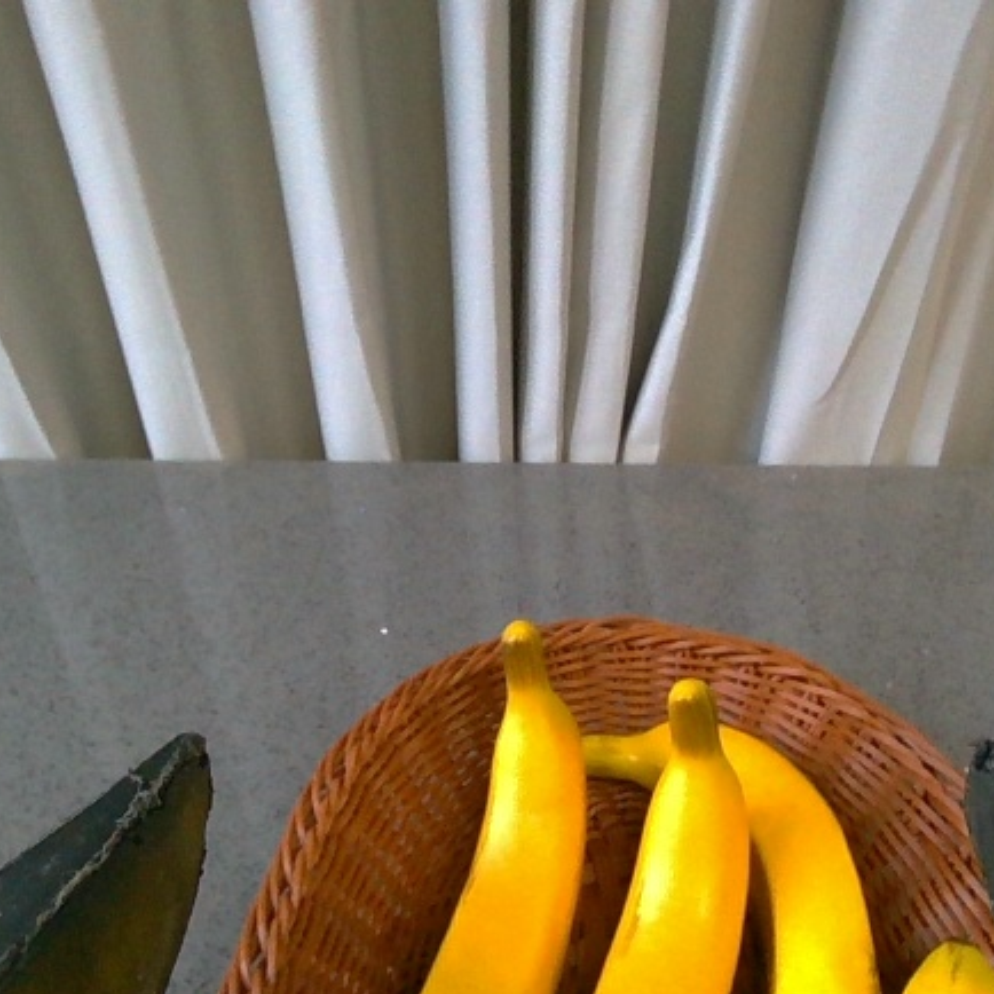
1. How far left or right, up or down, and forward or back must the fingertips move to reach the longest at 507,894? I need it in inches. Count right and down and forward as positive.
-0.4, 6.1, 4.4
